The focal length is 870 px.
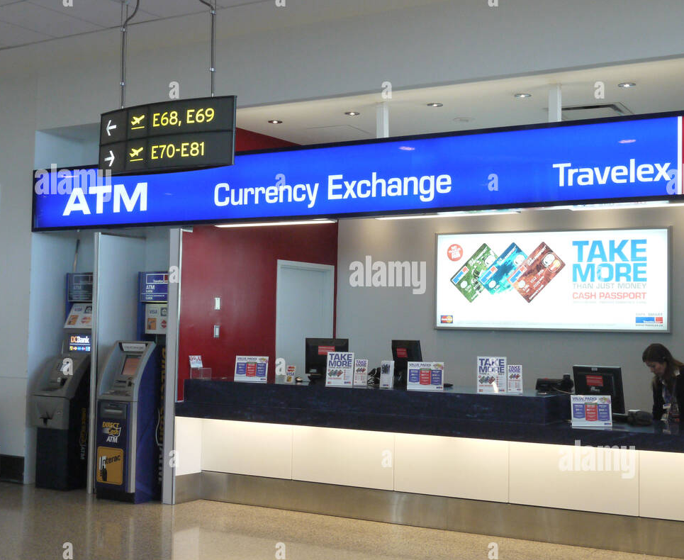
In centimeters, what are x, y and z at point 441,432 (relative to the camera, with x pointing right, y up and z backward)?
(70, -108, -615)

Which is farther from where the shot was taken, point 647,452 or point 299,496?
point 299,496

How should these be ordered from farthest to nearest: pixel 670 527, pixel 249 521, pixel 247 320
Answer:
pixel 247 320 > pixel 249 521 > pixel 670 527

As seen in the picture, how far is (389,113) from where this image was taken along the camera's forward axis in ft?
24.0

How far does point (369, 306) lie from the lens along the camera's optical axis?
9571 millimetres

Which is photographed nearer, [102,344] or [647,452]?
[647,452]

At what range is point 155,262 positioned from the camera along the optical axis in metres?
8.20

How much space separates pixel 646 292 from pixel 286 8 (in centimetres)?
413

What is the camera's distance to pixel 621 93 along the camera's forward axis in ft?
21.5

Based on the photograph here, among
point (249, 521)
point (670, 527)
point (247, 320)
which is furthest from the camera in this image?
point (247, 320)

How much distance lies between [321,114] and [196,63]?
1070mm

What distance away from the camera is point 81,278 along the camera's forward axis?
824cm

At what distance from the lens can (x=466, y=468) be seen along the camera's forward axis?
20.4ft

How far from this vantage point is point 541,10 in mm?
5707

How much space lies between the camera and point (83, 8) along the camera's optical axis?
650cm

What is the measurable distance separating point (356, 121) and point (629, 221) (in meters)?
2.75

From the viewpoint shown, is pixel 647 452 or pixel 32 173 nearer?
pixel 647 452

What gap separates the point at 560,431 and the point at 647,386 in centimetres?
266

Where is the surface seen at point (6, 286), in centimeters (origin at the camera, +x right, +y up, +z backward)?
(-312, -7, -833)

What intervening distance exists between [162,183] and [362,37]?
6.58ft

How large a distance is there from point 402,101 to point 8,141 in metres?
3.92

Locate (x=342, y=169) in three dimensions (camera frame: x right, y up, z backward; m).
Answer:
(0.00, 0.80, -6.35)

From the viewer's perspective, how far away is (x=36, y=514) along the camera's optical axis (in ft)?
22.2
